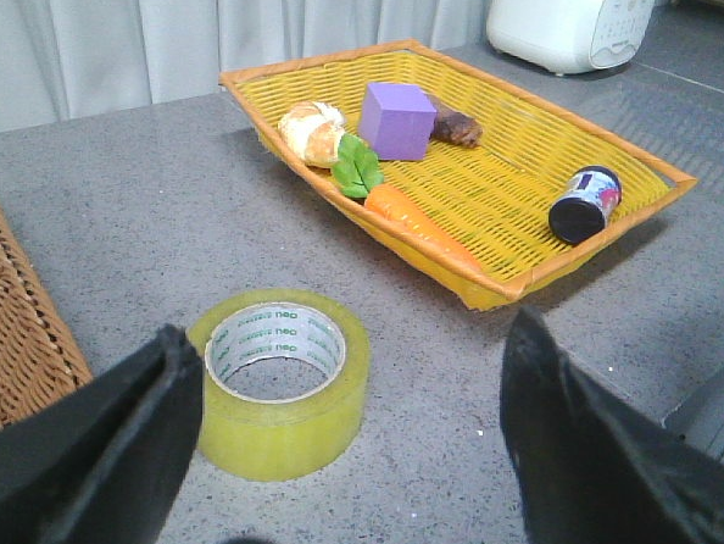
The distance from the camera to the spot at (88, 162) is 24 inches.
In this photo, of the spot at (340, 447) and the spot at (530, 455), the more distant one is the spot at (340, 447).
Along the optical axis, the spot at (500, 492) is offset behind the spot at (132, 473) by 10 inches.
